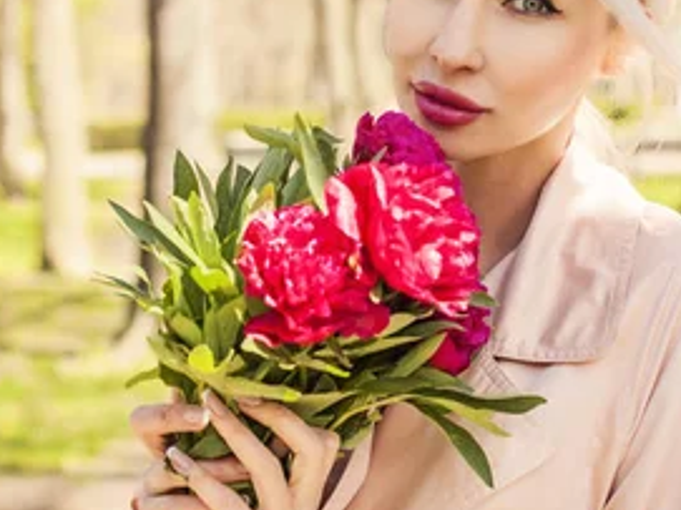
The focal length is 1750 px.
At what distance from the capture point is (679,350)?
215 cm

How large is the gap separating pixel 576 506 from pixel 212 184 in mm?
596

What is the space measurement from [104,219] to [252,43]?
36986 mm

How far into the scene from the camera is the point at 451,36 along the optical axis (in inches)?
85.4

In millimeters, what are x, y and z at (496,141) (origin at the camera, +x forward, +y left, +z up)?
(2220, -198, 143)

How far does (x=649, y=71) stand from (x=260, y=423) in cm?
81

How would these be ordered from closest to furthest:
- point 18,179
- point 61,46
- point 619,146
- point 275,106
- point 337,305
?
1. point 337,305
2. point 619,146
3. point 61,46
4. point 18,179
5. point 275,106

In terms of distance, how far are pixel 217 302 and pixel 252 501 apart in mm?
252

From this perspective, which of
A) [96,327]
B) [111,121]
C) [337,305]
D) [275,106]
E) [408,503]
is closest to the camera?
[337,305]

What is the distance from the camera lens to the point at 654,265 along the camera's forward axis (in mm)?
2221

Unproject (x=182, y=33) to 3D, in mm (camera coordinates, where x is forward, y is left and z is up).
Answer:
(11037, 996, 1392)

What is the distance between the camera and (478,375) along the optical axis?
7.14 ft

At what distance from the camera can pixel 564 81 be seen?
2.23 meters

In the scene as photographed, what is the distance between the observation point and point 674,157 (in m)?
38.1

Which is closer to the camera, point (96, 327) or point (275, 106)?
point (96, 327)

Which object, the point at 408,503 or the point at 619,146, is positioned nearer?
the point at 408,503

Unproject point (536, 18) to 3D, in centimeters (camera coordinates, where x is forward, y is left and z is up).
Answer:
(219, -25, 30)

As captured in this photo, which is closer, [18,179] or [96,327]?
[96,327]

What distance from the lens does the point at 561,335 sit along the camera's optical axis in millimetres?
2184

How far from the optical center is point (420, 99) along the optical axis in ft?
7.31

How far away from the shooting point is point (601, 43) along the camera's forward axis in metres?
2.25

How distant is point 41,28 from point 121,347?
23.7 feet

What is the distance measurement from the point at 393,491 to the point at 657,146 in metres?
0.92
